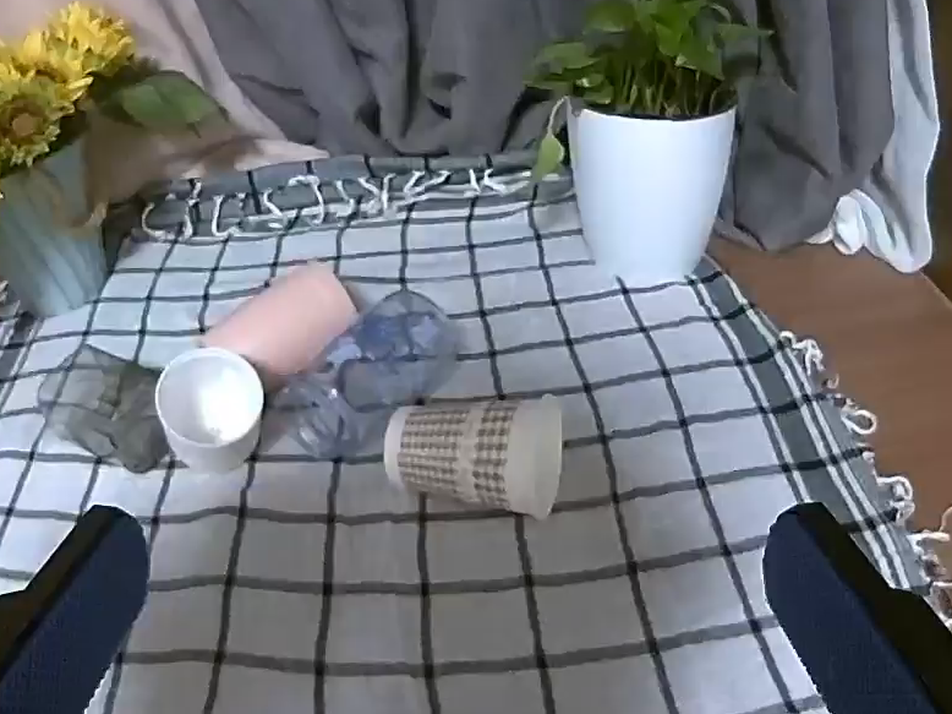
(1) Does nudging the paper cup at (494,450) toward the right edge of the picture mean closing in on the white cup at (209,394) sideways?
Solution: No.
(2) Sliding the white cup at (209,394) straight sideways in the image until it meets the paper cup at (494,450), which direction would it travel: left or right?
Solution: Right.
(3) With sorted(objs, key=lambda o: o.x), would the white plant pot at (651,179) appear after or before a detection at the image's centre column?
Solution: After.
